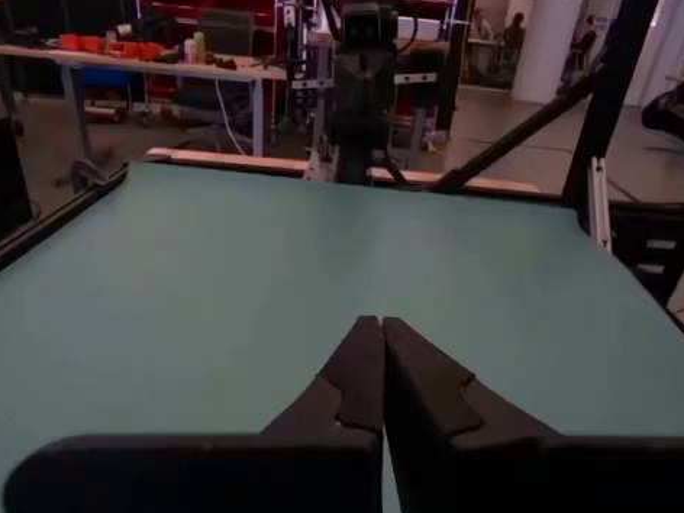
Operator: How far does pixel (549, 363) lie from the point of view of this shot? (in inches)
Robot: 16.8 in
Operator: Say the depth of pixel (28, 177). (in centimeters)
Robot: 300.1 cm
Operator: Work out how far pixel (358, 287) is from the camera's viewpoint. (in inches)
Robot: 20.2 in
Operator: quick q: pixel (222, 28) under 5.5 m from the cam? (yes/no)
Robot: yes
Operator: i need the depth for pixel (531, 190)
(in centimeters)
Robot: 84.2 cm
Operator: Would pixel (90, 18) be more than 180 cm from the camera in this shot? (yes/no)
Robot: yes
